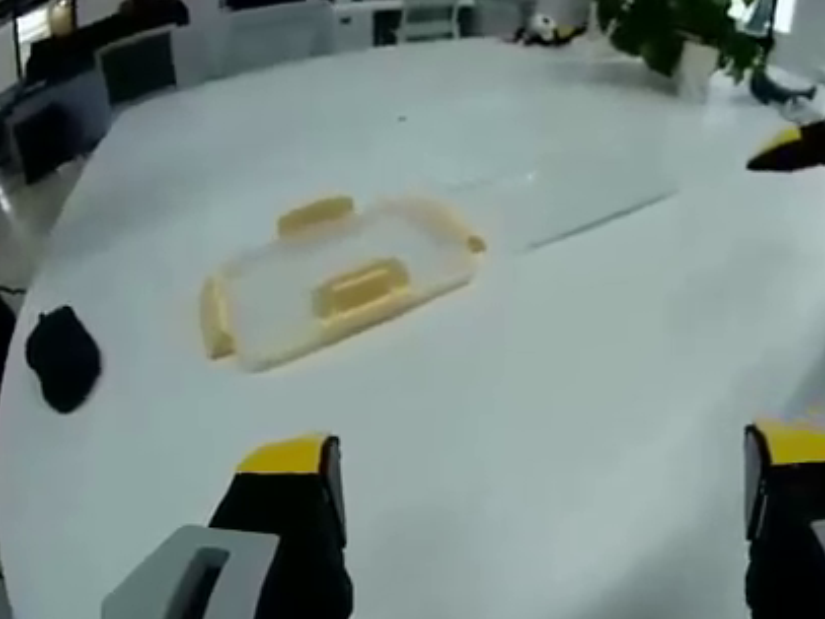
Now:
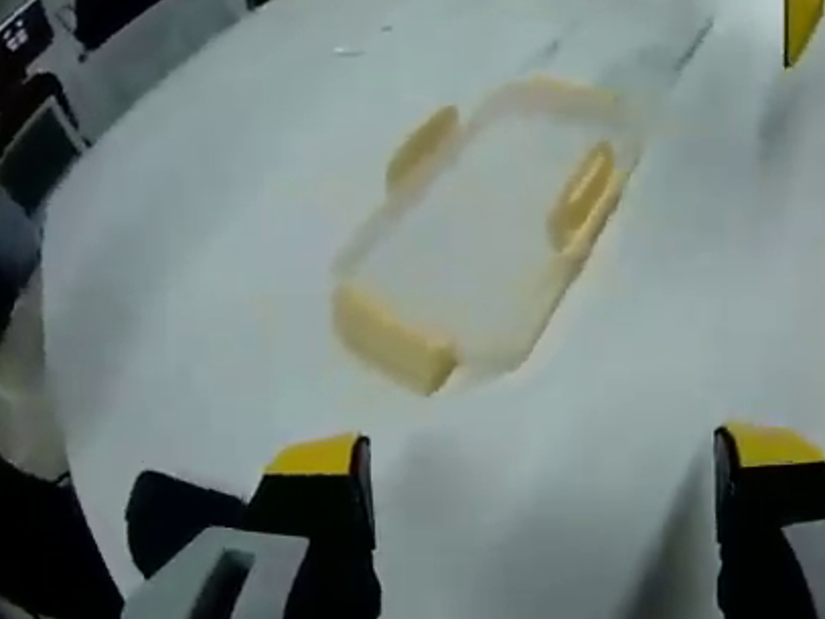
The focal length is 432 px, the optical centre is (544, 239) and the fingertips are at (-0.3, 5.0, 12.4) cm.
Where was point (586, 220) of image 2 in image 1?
[355, 309]
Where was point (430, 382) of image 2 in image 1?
[217, 353]
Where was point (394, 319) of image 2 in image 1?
[221, 312]
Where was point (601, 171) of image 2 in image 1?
[378, 279]
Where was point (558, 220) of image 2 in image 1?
[322, 297]
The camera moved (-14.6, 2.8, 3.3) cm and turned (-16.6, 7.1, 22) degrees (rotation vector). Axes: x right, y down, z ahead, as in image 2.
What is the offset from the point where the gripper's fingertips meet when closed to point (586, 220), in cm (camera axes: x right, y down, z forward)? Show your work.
Match in image 1: (355, 309)
Lens distortion: small
Corrected for the turn = (355, 309) rotated by (16.6, -7.1, -22) degrees = (313, 265)
Disparity in x = 313 - 586 = -273 px
Pixels from centre = 313 - 544 = -231 px
Depth = (focal length × move right - pixels from centre × move ahead) / disparity = (432 × (-14.6) - (-231) × 3.3) / (-273) = (-6307.2 - (-762.3)) / (-273) = -5544.9 / (-273) = 20.3 cm
Right of the camera = (x - centre x) × depth / focal length = (586 - 544) × 20.3 / 432 = 2.0 cm
Down from the camera = (y - centre y) × depth / focal length = (220 - 239) × 20.3 / 432 = -0.9 cm
From the fingertips = (right, down, depth) - fingertips = (2.0, -0.9, 20.3) - (-0.3, 5.0, 12.4) = (2.3, -5.9, 7.9) cm
Is that point where the fingertips would close? no
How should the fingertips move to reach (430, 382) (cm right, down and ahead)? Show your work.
Match in image 1: (217, 353)
Lens distortion: too large to triangulate
Depth ≈ 16.6 cm
Right of the camera ≈ -4.6 cm
Down from the camera ≈ 5.9 cm
From the fingertips = (right, down, depth) - fingertips = (-4.6, 5.9, 16.6) - (-0.3, 5.0, 12.4) = (-4.3, 0.9, 4.2) cm
Is that point where the fingertips would close? no
